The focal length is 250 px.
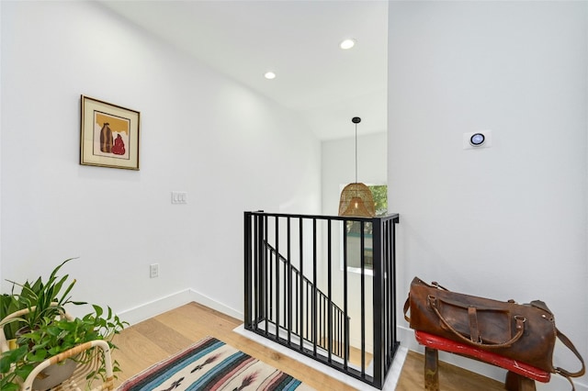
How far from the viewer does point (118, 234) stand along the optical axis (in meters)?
2.03

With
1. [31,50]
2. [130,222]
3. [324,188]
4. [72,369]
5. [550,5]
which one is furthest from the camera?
[324,188]

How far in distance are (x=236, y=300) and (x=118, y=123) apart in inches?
90.1

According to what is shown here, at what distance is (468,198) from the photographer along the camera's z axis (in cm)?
154

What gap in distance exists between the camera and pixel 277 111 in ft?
12.5

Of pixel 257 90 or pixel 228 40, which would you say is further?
pixel 257 90

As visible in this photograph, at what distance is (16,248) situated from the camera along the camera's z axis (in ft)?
5.08

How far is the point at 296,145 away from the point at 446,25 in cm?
290

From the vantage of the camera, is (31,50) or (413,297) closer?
(413,297)

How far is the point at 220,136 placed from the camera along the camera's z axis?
2.88 m

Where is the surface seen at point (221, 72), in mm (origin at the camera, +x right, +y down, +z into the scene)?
(-841, -1441, 2887)

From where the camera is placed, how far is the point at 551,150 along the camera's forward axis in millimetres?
1317

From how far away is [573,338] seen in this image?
4.22ft

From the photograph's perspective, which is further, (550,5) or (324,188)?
(324,188)

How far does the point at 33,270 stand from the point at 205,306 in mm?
1338

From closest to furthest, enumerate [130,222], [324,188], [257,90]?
[130,222]
[257,90]
[324,188]

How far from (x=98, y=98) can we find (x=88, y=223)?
958 mm

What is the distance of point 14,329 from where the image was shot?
1.31m

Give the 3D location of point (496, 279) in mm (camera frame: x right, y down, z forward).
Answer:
(1200, 498, 1467)

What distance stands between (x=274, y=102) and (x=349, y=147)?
1934mm

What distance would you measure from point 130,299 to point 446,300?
2342 millimetres

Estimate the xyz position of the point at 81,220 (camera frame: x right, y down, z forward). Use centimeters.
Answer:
(-157, 19, 183)

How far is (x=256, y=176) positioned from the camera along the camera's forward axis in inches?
135
